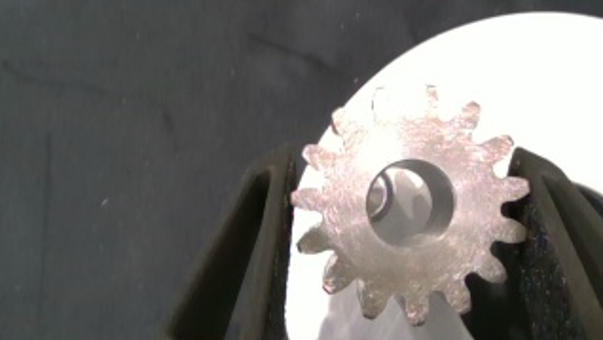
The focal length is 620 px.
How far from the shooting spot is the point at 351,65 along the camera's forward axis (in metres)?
0.17

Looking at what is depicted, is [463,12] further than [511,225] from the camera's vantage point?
Yes

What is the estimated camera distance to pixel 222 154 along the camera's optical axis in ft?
0.55

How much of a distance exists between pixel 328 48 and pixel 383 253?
0.251ft

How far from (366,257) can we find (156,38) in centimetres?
9.4

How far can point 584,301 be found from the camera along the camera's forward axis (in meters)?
0.08

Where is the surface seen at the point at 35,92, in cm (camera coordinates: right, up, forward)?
(-7.1, 2.1, 17.0)

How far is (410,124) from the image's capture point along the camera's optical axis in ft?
0.35

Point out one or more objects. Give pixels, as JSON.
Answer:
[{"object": "silvery planetary gear", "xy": [410, 207]}]

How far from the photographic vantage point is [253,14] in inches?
6.61

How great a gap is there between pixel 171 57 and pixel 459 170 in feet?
0.31

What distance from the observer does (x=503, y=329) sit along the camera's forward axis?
154mm

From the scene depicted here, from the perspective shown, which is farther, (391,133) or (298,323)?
(298,323)

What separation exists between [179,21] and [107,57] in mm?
22

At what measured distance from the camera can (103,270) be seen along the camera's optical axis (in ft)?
0.55

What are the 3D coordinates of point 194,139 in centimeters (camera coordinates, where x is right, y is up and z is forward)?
(-2.8, 0.8, 16.7)

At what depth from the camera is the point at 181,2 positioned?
16.9 cm
